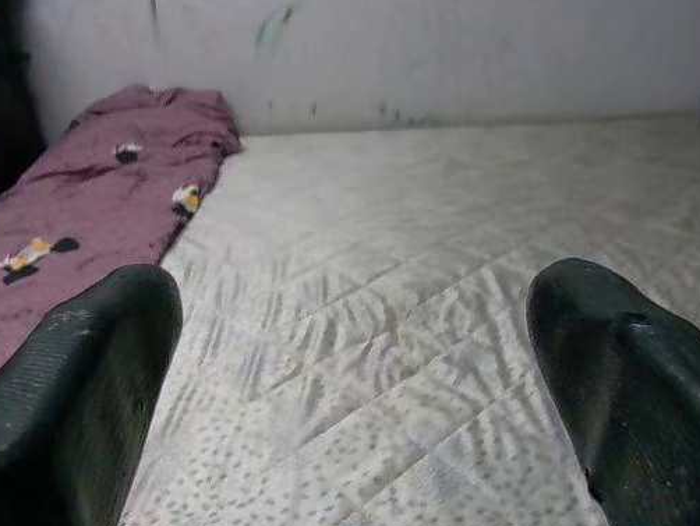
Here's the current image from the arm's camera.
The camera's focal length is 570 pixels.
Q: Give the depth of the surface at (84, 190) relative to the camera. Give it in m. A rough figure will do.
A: 1.13
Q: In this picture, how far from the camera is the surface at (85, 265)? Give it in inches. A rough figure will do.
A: 35
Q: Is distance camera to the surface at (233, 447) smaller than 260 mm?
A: No
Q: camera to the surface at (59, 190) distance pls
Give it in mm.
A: 1139
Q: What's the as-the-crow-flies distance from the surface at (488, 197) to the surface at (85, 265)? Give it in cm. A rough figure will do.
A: 72
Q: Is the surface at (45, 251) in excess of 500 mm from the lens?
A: Yes
